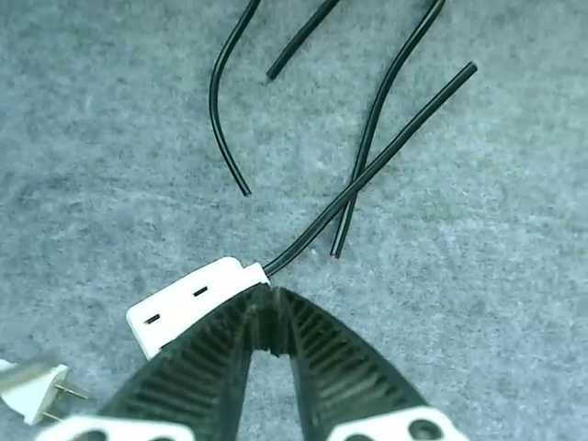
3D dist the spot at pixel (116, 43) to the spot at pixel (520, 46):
200 millimetres
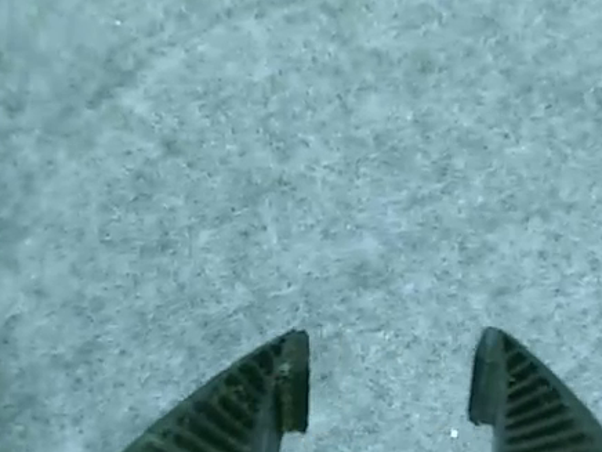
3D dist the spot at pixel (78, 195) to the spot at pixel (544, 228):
127 millimetres
